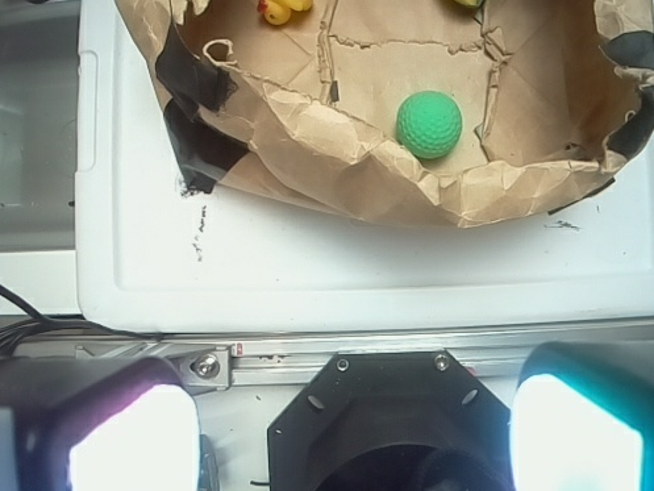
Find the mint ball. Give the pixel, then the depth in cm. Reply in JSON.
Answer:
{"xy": [427, 125], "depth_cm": 25.7}

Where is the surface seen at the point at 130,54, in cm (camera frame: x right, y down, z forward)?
(-13.5, -13.0, 29.0)

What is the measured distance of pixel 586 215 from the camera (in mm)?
279

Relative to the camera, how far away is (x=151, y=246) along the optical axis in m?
0.291

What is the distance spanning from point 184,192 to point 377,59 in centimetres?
15.6

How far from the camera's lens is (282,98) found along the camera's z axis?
18.1 centimetres

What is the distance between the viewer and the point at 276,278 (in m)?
0.287

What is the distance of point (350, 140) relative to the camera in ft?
0.593

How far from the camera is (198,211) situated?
29.0 cm

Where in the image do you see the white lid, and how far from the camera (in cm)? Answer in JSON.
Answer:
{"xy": [374, 265], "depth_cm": 28.4}

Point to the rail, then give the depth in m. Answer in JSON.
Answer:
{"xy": [336, 341], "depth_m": 0.287}

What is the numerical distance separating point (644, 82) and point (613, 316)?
0.168m

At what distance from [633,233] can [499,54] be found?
0.151 m

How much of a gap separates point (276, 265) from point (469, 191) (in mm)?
142

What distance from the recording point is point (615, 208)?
27.8cm

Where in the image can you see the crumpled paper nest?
(336, 171)

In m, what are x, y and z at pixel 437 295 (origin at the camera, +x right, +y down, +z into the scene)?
(0.072, 0.033, 0.282)

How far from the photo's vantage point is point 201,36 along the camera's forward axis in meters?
0.285
